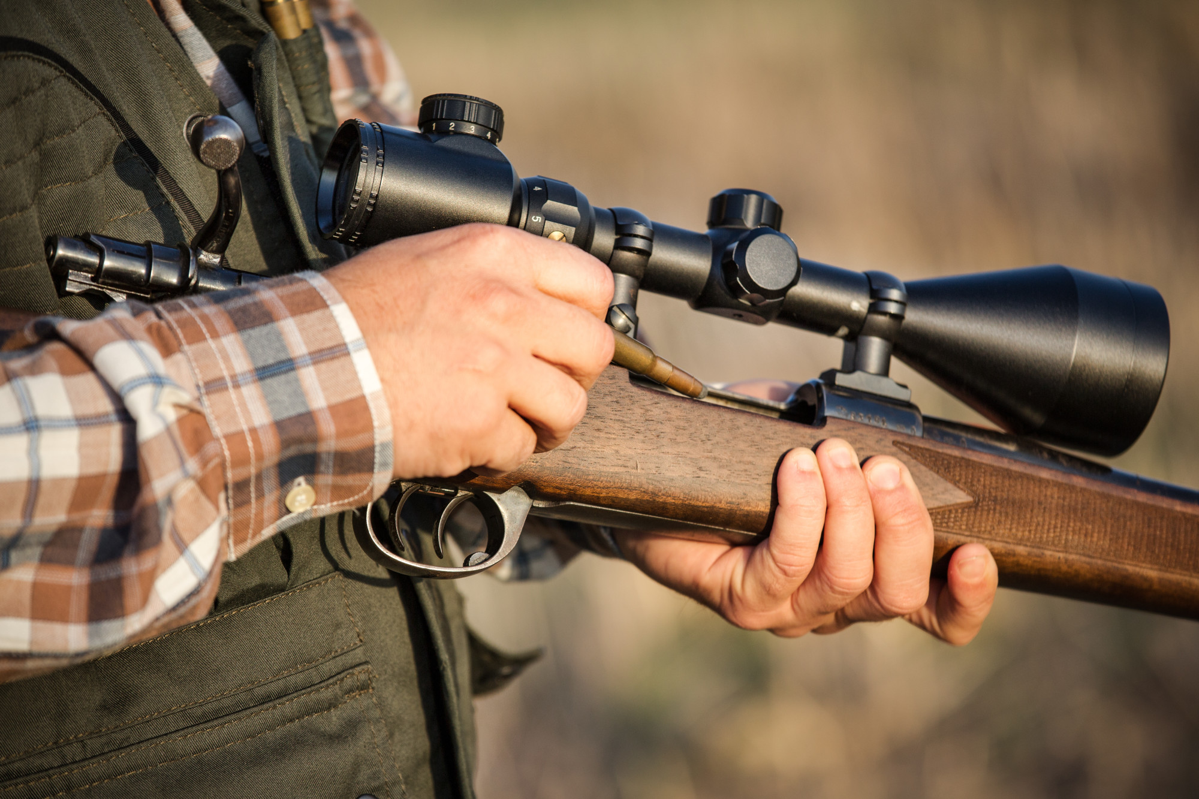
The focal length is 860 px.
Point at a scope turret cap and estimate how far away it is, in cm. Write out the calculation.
Position in the image: (461, 117)
Endpoints: (421, 111), (502, 123)
Apparent size = sqrt((502 - 421)**2 + (123 - 111)**2) = 82 px
True size ~ 3.3 cm
Depth = focal length * true size / apparent size = 860 * 3.3 / 82 = 34.6 cm
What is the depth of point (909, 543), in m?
0.413
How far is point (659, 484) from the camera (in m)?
0.371
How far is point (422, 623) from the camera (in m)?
0.402
